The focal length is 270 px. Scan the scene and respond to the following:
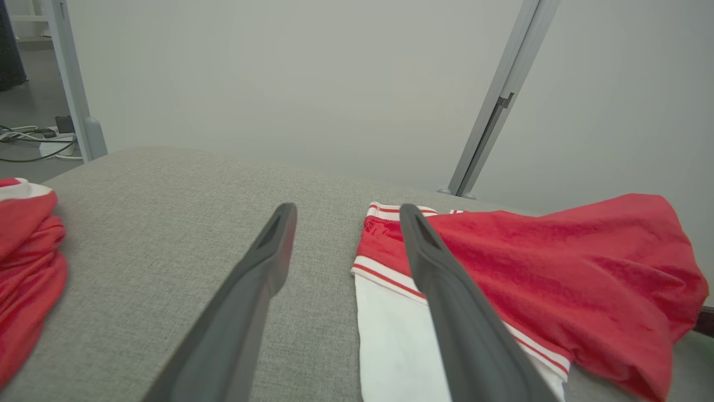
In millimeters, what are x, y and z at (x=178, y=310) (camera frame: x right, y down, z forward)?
(-118, 78, 179)

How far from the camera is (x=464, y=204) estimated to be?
393mm

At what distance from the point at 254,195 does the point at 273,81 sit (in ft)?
1.38

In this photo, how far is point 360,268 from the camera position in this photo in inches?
8.84

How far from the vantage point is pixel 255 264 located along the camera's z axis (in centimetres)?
7.3

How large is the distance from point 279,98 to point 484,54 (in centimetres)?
46.4

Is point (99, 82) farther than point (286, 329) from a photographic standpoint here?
Yes

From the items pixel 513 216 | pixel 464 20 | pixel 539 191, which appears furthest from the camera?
pixel 539 191

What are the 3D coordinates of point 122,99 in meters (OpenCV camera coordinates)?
(-0.600, -0.241, 0.685)

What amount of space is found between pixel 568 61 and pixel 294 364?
73.5cm

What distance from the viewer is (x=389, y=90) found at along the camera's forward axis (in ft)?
2.04

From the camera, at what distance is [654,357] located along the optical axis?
17.3 cm

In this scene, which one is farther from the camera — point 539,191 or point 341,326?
point 539,191

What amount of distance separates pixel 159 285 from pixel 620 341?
32.7 cm

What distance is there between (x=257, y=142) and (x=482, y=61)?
1.840 ft

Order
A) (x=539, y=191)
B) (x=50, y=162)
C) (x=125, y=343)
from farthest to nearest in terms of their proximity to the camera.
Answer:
1. (x=50, y=162)
2. (x=539, y=191)
3. (x=125, y=343)

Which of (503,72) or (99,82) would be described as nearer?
(503,72)

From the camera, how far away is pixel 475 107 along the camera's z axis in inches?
24.60

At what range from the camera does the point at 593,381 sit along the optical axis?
18.3 centimetres

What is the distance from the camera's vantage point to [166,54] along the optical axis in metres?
0.62

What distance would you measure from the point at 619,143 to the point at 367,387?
811 millimetres

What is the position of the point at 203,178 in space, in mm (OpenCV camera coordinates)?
(-186, -18, 334)

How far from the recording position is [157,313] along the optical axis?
17.5 cm
